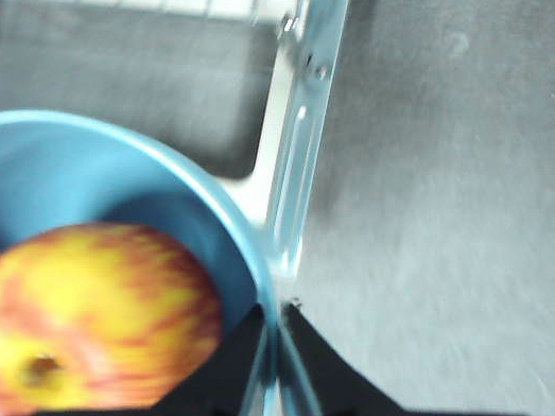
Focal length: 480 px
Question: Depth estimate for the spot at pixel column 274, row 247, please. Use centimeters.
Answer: 25.3 centimetres, roughly.

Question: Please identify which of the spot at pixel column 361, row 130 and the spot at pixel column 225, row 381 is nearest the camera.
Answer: That's the spot at pixel column 225, row 381.

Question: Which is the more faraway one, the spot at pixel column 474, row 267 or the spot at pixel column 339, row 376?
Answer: That would be the spot at pixel column 474, row 267.

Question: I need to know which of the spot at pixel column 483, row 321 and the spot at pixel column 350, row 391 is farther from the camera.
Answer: The spot at pixel column 483, row 321 is deeper.

